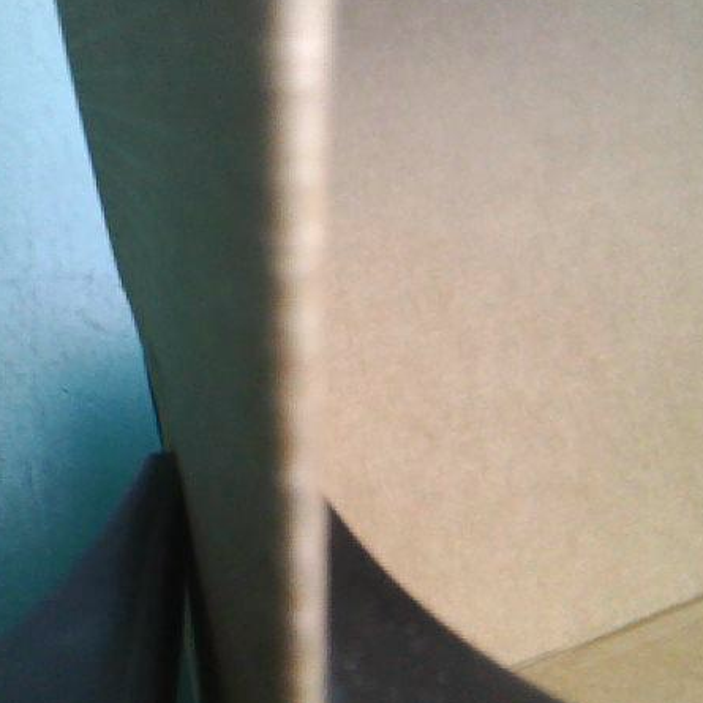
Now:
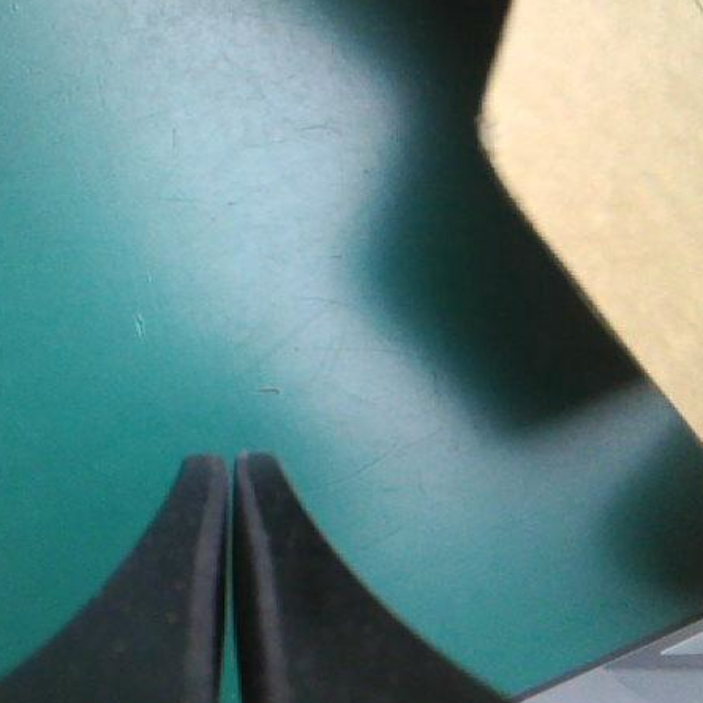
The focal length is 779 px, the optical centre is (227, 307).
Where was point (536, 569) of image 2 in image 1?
out of view
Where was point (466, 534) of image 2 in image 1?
out of view
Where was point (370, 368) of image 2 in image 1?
out of view
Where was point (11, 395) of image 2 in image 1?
out of view
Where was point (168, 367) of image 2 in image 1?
out of view
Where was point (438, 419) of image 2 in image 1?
out of view
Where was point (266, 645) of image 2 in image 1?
on the gripper
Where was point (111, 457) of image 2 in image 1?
out of view
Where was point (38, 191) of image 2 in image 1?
out of view
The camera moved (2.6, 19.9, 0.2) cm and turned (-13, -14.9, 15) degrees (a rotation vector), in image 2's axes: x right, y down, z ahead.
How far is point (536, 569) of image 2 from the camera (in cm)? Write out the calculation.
Same point in image 1: out of view, so can't triangulate
Depth ≈ 26.8 cm
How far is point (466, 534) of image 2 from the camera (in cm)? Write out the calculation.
Same point in image 1: out of view, so can't triangulate
Depth ≈ 26.9 cm
